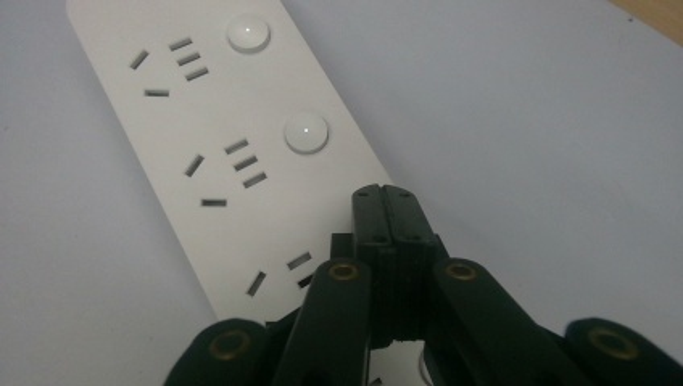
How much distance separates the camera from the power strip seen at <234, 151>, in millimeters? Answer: 113mm.
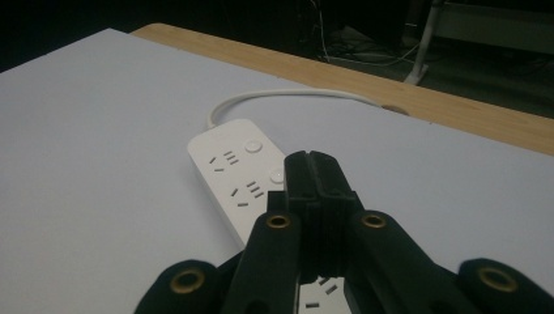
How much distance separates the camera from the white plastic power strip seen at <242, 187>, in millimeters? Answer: 221mm.
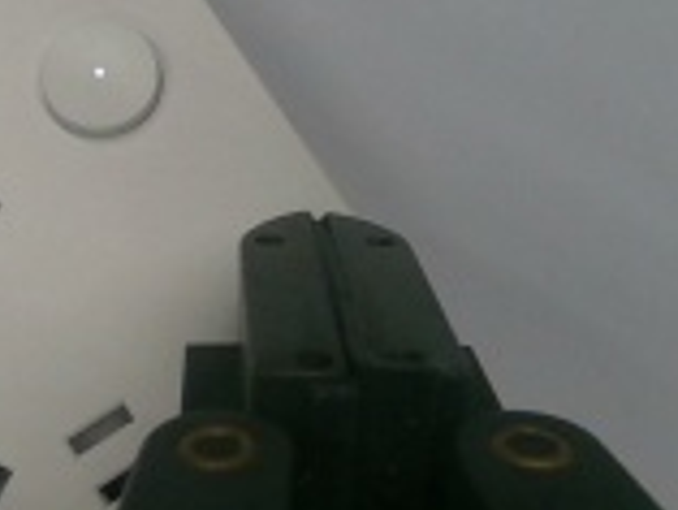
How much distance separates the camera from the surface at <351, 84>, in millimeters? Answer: 152mm.
